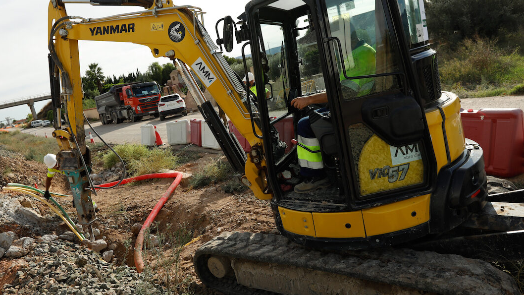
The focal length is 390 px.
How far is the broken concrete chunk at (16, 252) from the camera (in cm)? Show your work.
Endpoints: (4, 255), (28, 250)
True size ≈ 31.6 cm
Apparent size = √((28 − 4)² + (255 − 250)²) = 25 px
Depth = focal length × true size ÷ apparent size = 390 × 31.6 ÷ 25 = 493.0 cm
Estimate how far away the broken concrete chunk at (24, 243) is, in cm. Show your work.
Endpoints: (12, 241), (32, 247)
True size ≈ 27.0 cm
Apparent size = √((32 − 12)² + (247 − 241)²) = 21 px
Depth = focal length × true size ÷ apparent size = 390 × 27.0 ÷ 21 = 501.4 cm
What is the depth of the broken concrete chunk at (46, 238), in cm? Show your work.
Endpoints: (38, 238), (57, 238)
True size ≈ 27.1 cm
Apparent size = 57 − 38 = 19 px
Depth = focal length × true size ÷ apparent size = 390 × 27.1 ÷ 19 = 556.3 cm
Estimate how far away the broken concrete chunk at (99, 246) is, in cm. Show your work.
Endpoints: (91, 249), (105, 240)
True size ≈ 23.7 cm
Apparent size = √((105 − 91)² + (249 − 240)²) = 17 px
Depth = focal length × true size ÷ apparent size = 390 × 23.7 ÷ 17 = 543.7 cm
